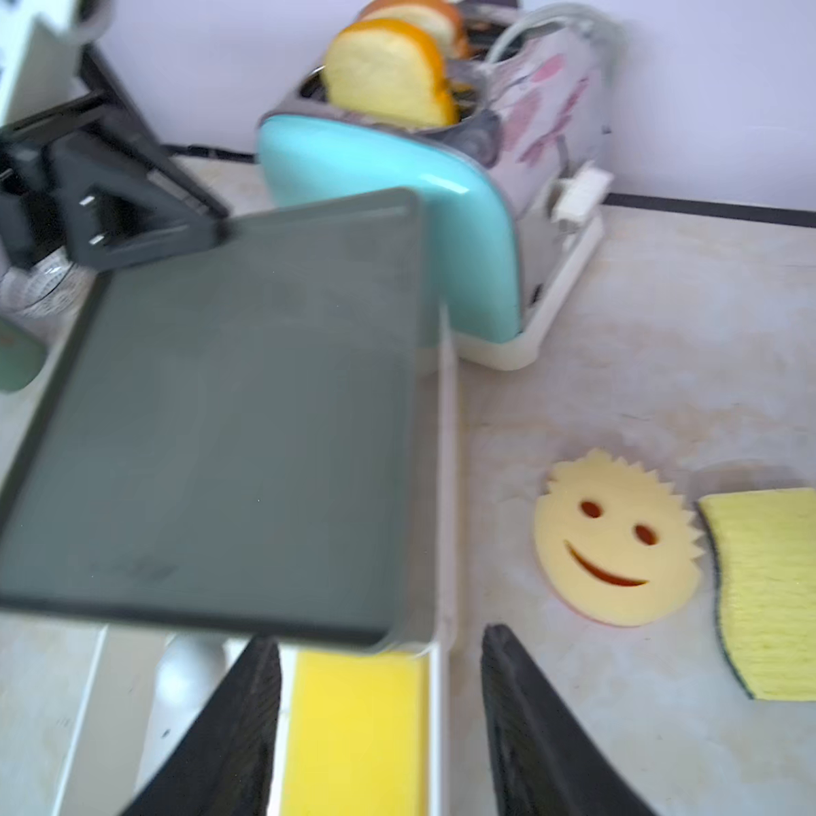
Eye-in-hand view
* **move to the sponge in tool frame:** 1.4 cm to the left, 15.7 cm down, 7.5 cm forward
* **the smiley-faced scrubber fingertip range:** 26.4 cm
